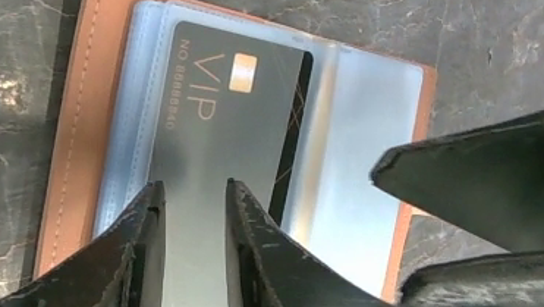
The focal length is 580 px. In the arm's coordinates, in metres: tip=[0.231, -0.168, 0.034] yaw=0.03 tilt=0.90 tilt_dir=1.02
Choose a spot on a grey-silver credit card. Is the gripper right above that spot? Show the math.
Grey-silver credit card: at (236, 88)
Spot straight below the gripper: (161, 186)
Error right in the image ≈ 0.025 m
Error up in the image ≈ 0.026 m
Image right, in the arm's axes = (cos(yaw), sin(yaw)) = (cos(0.03), sin(0.03)) = (1.000, 0.030)
Image up, in the arm's axes = (-sin(yaw), cos(yaw)) = (-0.030, 1.000)
Move = error right × image right + error up × image up = 0.025 × (1.000, 0.030) + 0.026 × (-0.030, 1.000) = (0.024, 0.027) m
Goal = tip + move = (0.231, -0.168) + (0.024, 0.027) = (0.255, -0.141) m
Length of the move = √(0.024² + 0.027²) = 0.036 m
Lined up (within 0.02 m)? 0.036 ≥ 0.02, so no
